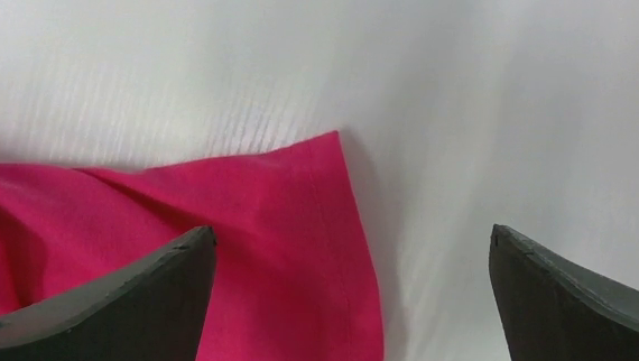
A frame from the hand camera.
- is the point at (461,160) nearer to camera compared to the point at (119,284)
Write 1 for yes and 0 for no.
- 0
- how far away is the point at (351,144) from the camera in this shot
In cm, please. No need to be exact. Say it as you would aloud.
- Eighteen centimetres.
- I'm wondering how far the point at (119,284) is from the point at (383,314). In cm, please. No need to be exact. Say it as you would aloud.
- Eleven centimetres.
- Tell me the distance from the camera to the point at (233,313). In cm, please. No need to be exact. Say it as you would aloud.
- Eighteen centimetres.
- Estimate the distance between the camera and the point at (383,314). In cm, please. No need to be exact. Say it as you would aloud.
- Eighteen centimetres.
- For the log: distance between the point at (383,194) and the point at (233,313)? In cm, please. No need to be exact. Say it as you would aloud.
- Seven centimetres.
